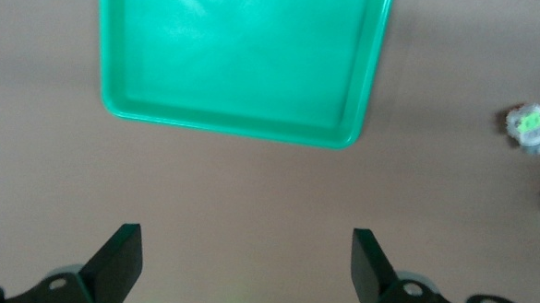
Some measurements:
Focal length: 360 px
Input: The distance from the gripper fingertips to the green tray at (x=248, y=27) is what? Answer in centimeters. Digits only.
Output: 32.8
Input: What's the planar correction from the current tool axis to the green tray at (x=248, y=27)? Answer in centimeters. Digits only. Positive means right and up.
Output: [-1.6, 14.5]
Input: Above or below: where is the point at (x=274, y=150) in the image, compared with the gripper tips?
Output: above
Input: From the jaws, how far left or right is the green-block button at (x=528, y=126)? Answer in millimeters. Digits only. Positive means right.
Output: 338
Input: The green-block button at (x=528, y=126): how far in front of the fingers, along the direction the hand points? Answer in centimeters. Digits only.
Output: 28.9
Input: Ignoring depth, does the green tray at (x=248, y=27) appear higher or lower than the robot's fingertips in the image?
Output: higher
